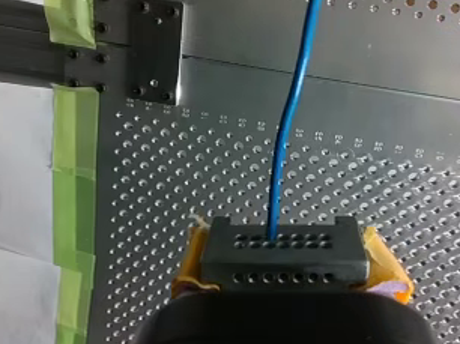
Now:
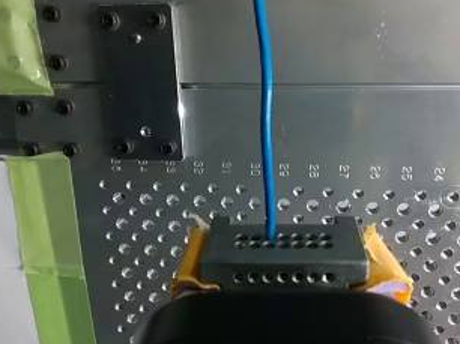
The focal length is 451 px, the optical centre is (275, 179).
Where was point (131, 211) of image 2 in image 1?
[135, 136]
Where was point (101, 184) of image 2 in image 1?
[117, 114]
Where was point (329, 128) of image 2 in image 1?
[274, 99]
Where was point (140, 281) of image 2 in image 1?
[133, 187]
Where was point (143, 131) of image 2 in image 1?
[152, 82]
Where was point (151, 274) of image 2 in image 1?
[142, 182]
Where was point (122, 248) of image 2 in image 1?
[124, 161]
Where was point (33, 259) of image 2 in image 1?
[60, 160]
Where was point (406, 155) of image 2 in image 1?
[319, 124]
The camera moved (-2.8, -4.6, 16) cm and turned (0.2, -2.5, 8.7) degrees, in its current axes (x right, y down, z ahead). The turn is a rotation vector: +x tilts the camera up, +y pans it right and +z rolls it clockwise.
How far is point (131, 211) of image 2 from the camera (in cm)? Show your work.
Same point in image 1: (135, 136)
Lens distortion: small
With the camera's turn undone = (135, 136) rotated by (-0.2, 2.5, -8.7) degrees = (152, 158)
Shift in y = 158 - 211 = -53 px
Pixels from centre = 158 - 179 = -21 px
Depth = (focal length * move down - pixels from centre * move ahead) / shift = (451 * (-4.6) - (-21) * 16) / (-53) = (-2074.6 - (-336)) / (-53) = -1738.6 / (-53) = 32.8 cm
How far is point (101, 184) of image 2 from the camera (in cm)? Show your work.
Same point in image 1: (117, 114)
Lens distortion: small
With the camera's turn undone = (117, 114) rotated by (-0.2, 2.5, -8.7) degrees = (131, 139)
Shift in y = 139 - 184 = -45 px
Pixels from centre = 139 - 179 = -40 px
Depth = (focal length * move down - pixels from centre * move ahead) / shift = (451 * (-4.6) - (-40) * 16) / (-45) = (-2074.6 - (-640)) / (-45) = -1434.6 / (-45) = 31.9 cm
